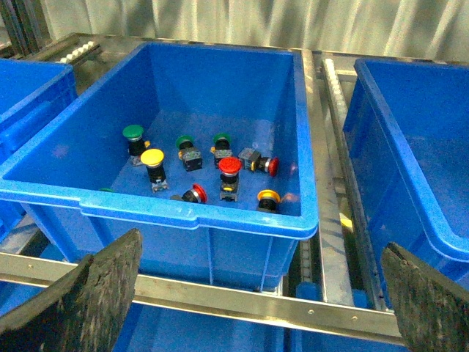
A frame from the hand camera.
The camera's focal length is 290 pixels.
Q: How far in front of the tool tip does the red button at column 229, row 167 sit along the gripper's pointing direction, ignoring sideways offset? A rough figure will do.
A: 37 centimeters
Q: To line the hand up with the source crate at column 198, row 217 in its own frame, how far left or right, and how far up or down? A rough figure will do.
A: 4 centimeters to the left; 10 centimeters down
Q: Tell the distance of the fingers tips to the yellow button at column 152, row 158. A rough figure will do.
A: 44 centimeters
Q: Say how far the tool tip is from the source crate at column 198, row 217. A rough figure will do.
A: 19 centimeters
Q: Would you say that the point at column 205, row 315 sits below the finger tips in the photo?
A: yes
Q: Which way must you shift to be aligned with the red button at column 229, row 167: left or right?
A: left
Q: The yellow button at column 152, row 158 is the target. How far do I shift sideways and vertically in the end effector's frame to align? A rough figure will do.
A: 15 centimeters to the left; 15 centimeters down
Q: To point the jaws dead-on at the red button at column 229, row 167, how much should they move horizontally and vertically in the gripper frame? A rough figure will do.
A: 2 centimeters to the left; 17 centimeters down
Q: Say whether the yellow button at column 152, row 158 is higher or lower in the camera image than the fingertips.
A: higher
